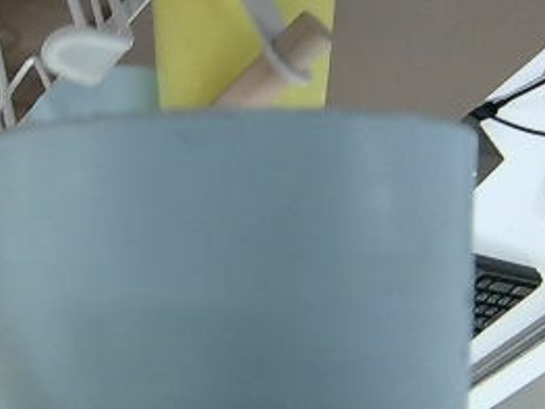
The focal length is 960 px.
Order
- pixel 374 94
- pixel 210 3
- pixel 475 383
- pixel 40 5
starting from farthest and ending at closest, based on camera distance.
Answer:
pixel 475 383 → pixel 374 94 → pixel 40 5 → pixel 210 3

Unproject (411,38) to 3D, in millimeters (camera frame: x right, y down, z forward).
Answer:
(81, -98, 575)

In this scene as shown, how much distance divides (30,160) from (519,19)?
0.532 metres

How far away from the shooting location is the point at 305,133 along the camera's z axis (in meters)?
0.101

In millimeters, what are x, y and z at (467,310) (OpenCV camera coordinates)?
(23, 13, 122)

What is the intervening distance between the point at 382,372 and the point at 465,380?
1.8 cm

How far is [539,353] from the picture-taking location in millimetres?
1248

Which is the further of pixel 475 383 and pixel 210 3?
pixel 475 383

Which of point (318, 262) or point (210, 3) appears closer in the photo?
point (318, 262)

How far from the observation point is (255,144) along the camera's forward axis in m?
0.100

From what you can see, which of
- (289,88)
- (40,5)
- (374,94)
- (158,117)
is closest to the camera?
(158,117)

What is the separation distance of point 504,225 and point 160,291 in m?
0.921

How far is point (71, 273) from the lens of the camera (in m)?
0.102

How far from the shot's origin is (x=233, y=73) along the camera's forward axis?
1.147 feet

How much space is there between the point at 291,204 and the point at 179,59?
27.3 cm

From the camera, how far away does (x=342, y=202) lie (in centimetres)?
10.4

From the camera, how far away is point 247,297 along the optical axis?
3.99 inches

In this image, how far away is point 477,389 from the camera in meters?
1.269

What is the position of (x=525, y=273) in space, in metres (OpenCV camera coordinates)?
(0.263, 0.070, 1.067)

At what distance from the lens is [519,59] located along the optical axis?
62.5 cm

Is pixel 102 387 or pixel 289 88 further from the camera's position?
pixel 289 88

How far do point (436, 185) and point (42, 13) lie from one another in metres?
0.384
